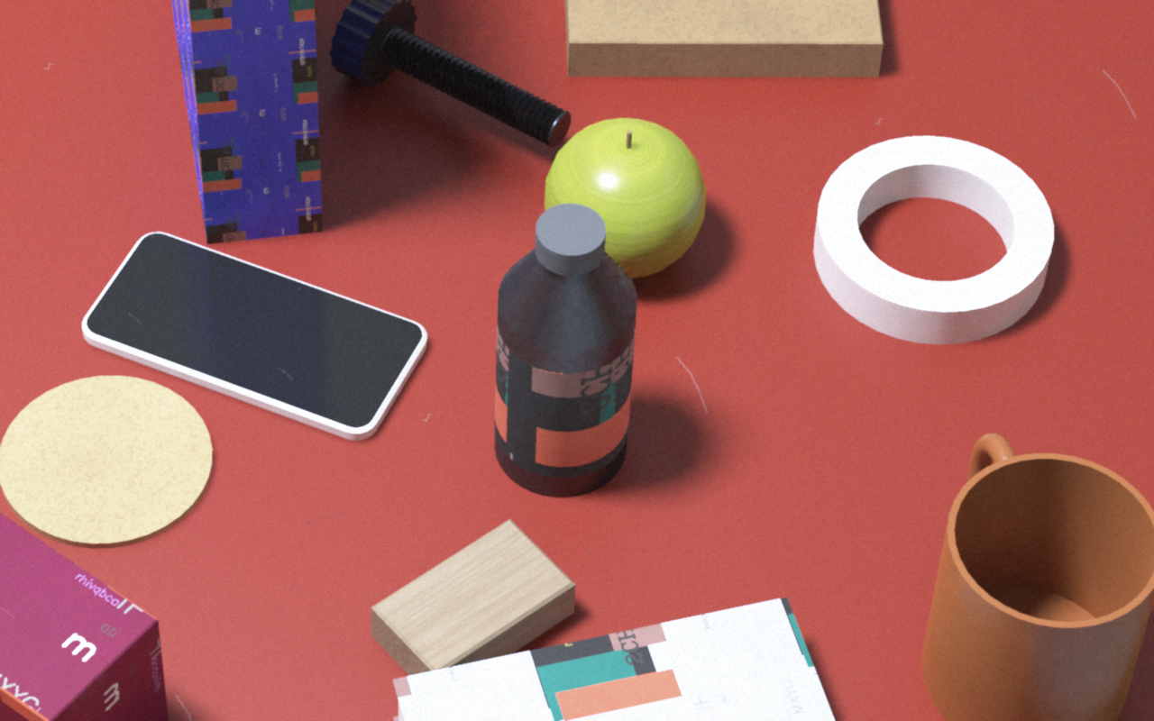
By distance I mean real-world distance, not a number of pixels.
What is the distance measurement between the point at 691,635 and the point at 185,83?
410 millimetres

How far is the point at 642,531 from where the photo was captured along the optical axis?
154.4 centimetres

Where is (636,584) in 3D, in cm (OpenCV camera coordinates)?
(2.6, 10.0, 152.5)

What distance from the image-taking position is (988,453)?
4.856 feet

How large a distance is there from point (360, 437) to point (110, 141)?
227 millimetres

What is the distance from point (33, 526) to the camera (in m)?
1.53

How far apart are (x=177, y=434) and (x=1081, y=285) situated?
1.442ft

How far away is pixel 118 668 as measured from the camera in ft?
4.61

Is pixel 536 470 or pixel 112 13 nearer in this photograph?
pixel 536 470

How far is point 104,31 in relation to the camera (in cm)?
173.4

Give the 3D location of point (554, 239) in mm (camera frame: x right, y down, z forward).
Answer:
(-10, -52, 1455)

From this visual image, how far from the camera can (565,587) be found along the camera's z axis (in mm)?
1493

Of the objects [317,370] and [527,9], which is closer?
[317,370]

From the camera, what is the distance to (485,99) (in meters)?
1.68

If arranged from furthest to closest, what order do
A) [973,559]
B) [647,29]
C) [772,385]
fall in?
[647,29], [772,385], [973,559]

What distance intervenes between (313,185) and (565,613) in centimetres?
25.8

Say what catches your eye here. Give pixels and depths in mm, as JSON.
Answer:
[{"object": "bottle", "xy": [564, 359], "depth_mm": 1478}, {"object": "mug", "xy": [1040, 568], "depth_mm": 1513}]

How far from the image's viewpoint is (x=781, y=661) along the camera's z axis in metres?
1.46
